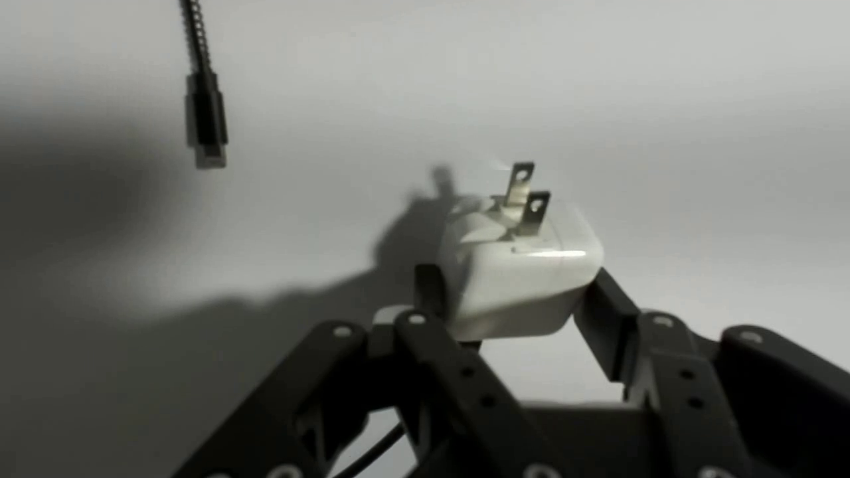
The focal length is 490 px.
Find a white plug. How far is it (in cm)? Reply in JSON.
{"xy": [520, 247], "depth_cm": 14.3}
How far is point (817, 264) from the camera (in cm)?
23.8
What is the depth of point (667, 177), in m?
0.19
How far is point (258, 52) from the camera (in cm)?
13.7
